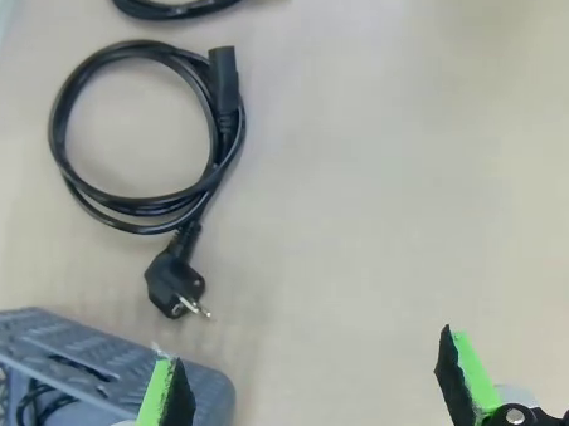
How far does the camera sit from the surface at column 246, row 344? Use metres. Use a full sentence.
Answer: The camera sees the surface at column 246, row 344 at a depth of 0.322 m.
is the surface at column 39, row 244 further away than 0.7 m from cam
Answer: no
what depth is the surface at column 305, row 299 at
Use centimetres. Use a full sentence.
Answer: From the viewpoint of this photo, the surface at column 305, row 299 is 31.9 cm away.
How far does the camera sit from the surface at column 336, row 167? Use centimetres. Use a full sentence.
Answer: The distance between the lens and the surface at column 336, row 167 is 32.2 cm.
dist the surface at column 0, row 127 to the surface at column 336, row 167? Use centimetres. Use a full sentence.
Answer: Measured point to point, the surface at column 0, row 127 and the surface at column 336, row 167 are 29.8 cm apart.
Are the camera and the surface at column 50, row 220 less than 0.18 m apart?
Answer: no
